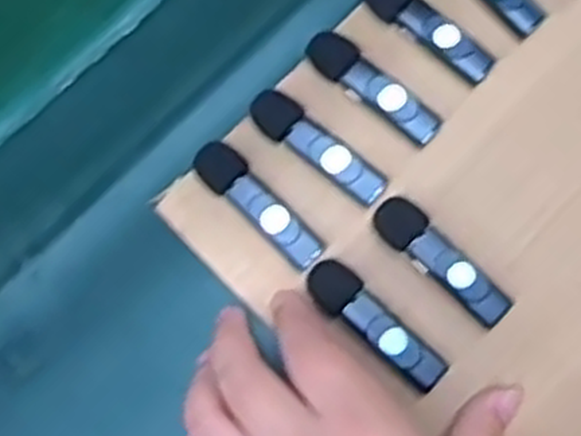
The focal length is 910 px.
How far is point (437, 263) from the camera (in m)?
0.356
